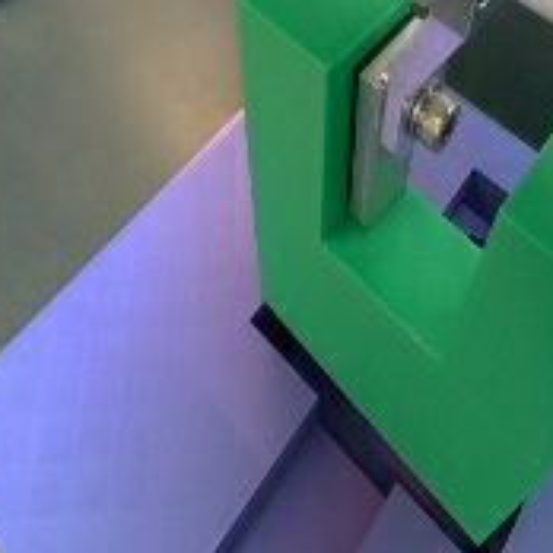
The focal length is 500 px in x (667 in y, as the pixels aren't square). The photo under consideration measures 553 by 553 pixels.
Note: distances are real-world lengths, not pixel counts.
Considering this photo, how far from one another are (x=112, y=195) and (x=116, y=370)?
0.400 ft

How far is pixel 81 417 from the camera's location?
179 millimetres

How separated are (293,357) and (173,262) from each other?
6.0 cm

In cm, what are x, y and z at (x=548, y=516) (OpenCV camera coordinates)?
(8.9, 5.9, 16.0)

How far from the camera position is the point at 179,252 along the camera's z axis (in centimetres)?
20.6

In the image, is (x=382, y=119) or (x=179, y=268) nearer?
(x=382, y=119)

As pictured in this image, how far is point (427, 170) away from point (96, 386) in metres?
0.152

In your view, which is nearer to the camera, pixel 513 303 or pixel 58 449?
pixel 513 303

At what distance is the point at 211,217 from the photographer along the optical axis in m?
0.212

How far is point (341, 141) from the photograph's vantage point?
0.405 feet

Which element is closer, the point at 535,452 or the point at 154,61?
the point at 535,452

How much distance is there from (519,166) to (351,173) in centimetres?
12.3

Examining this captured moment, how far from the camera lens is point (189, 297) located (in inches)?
7.76

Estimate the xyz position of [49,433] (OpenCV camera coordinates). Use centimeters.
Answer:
(-7.9, 4.1, 17.7)

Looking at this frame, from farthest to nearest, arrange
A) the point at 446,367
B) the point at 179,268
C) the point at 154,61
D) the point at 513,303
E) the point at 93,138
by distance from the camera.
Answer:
the point at 154,61
the point at 93,138
the point at 179,268
the point at 446,367
the point at 513,303

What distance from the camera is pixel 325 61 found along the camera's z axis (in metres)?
0.106

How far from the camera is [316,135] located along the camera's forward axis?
4.69 inches

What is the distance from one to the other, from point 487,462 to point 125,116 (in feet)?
0.848

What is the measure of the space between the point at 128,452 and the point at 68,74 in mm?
228

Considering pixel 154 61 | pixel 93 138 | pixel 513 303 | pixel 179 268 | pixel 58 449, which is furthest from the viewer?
pixel 154 61

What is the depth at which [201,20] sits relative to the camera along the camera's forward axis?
1.129 ft

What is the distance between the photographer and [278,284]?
17.9 cm

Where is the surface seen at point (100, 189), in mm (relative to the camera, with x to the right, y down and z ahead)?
(-101, -38, 288)
